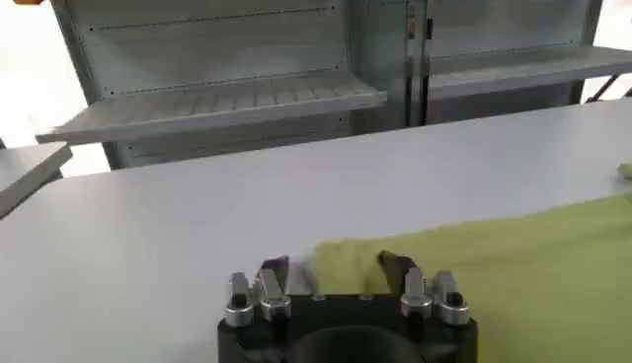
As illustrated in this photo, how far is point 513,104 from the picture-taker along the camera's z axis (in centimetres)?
138.4

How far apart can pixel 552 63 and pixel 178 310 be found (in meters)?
1.318

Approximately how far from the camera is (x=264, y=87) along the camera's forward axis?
1067 mm

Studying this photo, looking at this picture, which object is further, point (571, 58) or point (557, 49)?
point (557, 49)

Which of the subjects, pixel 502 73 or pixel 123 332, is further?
pixel 502 73

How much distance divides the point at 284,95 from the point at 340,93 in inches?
6.46

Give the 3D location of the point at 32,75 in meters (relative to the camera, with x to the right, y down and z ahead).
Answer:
(-1.050, -0.406, 1.193)

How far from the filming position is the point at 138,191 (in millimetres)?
349

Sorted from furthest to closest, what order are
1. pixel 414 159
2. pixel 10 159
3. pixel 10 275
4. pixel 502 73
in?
pixel 502 73, pixel 10 159, pixel 414 159, pixel 10 275

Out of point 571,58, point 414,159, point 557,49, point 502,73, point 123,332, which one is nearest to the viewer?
point 123,332

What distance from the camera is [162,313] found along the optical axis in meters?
0.202

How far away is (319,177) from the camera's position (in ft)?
1.147

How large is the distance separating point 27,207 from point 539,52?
5.102 feet

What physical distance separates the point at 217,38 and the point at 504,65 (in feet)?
3.207

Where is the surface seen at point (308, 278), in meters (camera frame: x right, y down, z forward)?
(-0.006, 0.063, 0.220)

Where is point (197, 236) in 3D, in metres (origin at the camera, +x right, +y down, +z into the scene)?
(-0.099, 0.042, 0.272)

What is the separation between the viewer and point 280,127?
4.057ft

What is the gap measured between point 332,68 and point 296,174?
3.148ft

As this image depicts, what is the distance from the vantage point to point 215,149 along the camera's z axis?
1229 mm

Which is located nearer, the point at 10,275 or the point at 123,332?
the point at 123,332

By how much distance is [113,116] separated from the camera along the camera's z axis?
35.64 inches

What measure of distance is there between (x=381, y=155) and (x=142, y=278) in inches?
10.79

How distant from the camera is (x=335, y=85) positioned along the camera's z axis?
1030 millimetres
